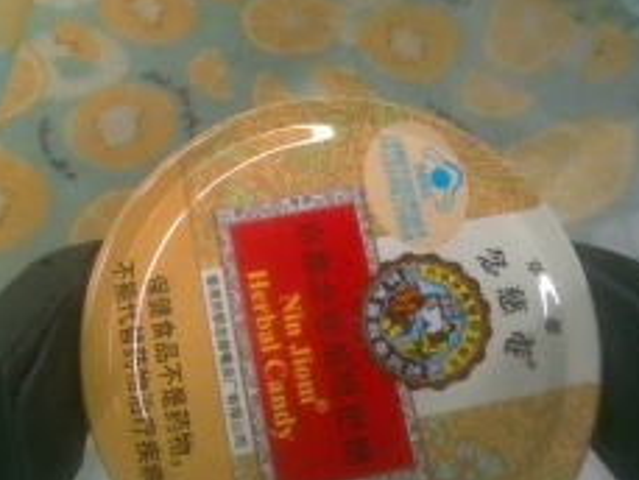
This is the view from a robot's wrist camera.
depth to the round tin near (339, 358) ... 3 in
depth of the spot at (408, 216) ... 3 in
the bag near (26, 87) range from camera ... 10 in
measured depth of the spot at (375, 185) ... 3 in
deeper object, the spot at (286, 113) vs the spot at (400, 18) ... the spot at (400, 18)
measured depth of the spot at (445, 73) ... 11 in
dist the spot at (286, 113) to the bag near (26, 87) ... 9 in
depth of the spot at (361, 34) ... 11 in
